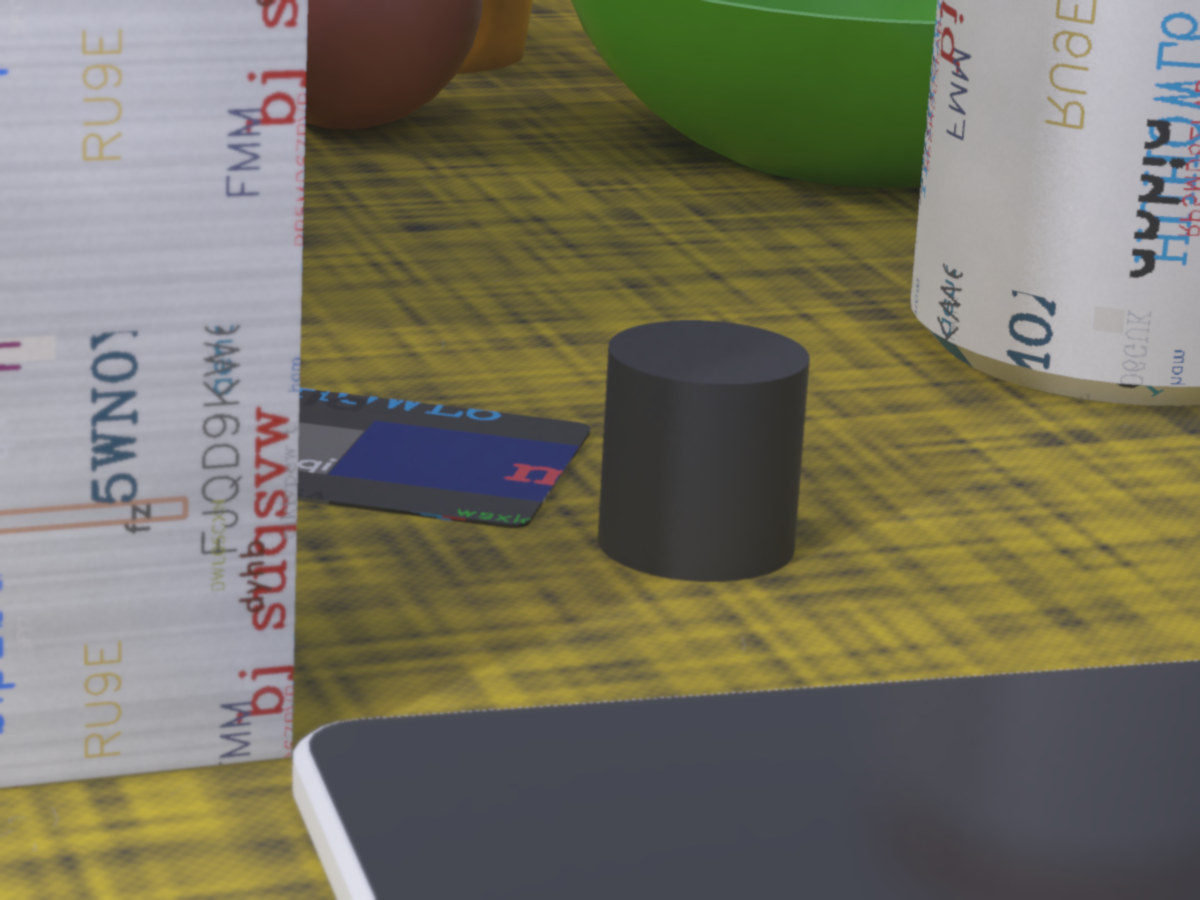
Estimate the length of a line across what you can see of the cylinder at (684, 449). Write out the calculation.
Physical span ≈ 3.2 cm
Edges: (603, 444), (801, 457)
Span in pixels = sqrt((801 - 603)^2 + (457 - 444)^2) = 198 px
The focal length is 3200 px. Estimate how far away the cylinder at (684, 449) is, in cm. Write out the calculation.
Distance = focal length * physical span / span in pixels = 3200 * 3.2 / 198 = 51.7 cm
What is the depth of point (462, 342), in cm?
62.9
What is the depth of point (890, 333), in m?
0.649
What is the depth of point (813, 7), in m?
0.835
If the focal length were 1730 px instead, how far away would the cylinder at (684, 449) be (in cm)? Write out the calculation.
Distance = focal length * physical span / span in pixels = 1730 * 3.2 / 198 = 28.0 cm
